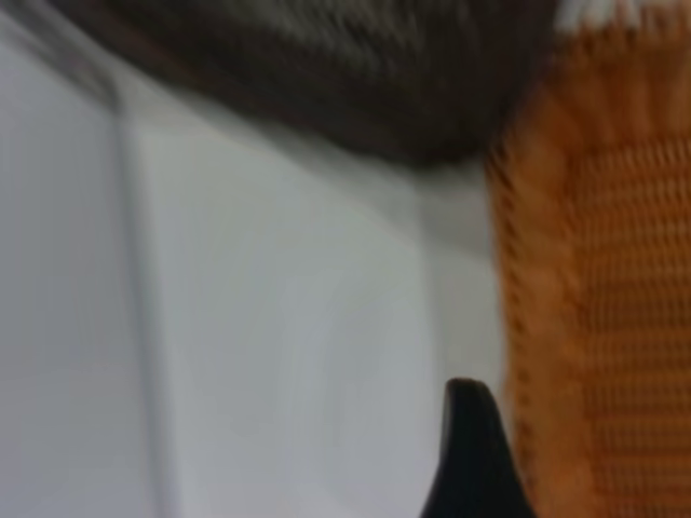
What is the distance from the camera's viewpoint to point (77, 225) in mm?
556

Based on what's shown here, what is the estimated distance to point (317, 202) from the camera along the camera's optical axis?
484 millimetres

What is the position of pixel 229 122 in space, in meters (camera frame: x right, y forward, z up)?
(-0.096, 0.515, 0.113)

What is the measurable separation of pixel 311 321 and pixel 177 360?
123 mm

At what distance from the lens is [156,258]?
539 mm

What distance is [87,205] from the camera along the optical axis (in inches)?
22.12

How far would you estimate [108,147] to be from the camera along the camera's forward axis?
1.841 feet

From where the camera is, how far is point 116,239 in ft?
1.825

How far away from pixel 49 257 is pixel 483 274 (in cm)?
34.5

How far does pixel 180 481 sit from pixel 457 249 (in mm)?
284

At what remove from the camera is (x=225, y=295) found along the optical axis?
0.514 meters

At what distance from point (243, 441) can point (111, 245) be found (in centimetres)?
20.0

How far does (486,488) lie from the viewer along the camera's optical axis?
3.46 inches

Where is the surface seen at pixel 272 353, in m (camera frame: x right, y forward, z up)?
(-0.060, 0.497, -0.065)

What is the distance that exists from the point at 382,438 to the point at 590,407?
144 mm

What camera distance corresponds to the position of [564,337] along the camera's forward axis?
38.9 centimetres

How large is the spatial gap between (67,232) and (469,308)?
33.5cm

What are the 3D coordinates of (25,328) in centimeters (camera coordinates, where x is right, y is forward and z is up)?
(-25.5, 52.1, -4.8)
